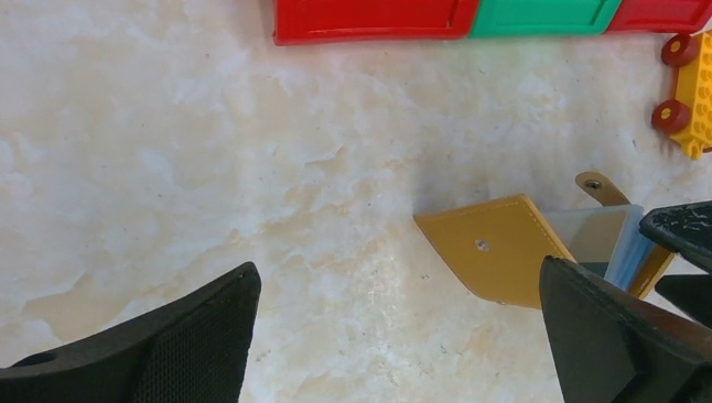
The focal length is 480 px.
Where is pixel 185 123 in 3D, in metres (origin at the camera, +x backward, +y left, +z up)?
(-0.264, 0.090, 0.041)

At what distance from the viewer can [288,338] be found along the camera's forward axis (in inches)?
10.70

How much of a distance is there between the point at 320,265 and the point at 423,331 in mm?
80

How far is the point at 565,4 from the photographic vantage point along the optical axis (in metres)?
0.306

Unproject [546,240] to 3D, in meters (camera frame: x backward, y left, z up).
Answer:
(-0.215, -0.089, -0.018)

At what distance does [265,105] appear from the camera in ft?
0.915

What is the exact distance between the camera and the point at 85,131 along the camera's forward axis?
248mm

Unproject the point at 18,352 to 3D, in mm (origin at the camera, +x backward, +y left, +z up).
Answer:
(-232, 153, -69)

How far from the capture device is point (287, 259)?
27.6cm

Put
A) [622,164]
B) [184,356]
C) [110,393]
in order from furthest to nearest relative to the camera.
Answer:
1. [622,164]
2. [184,356]
3. [110,393]

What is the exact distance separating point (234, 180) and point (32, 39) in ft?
0.369

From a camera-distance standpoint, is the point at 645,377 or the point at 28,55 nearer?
the point at 645,377

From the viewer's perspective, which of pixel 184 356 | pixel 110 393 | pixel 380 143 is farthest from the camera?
pixel 380 143

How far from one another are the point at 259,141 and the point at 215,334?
175mm

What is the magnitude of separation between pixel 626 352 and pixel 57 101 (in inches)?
10.38

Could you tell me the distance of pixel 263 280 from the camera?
270 millimetres

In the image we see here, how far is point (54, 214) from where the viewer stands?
24.1 cm

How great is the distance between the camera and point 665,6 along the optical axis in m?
0.348

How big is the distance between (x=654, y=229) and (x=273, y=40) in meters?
0.221

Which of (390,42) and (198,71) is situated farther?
(390,42)

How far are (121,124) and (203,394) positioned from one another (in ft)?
0.614

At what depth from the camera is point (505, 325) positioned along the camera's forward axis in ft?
1.052

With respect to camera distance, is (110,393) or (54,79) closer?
(110,393)
